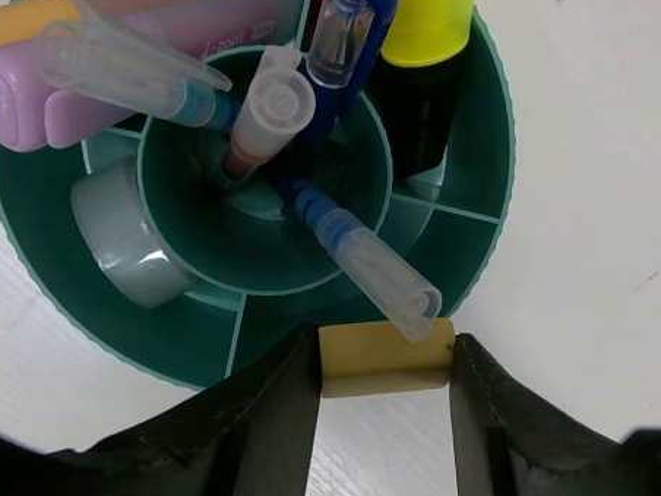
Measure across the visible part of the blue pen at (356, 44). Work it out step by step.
Actual span ≈ 1.3 cm
Endpoints: (315, 33), (379, 50)
Apparent span = √((379 − 315)² + (50 − 33)²) = 66 px
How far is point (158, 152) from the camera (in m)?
0.144
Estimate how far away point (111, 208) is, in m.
0.178
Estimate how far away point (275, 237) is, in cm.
21.0
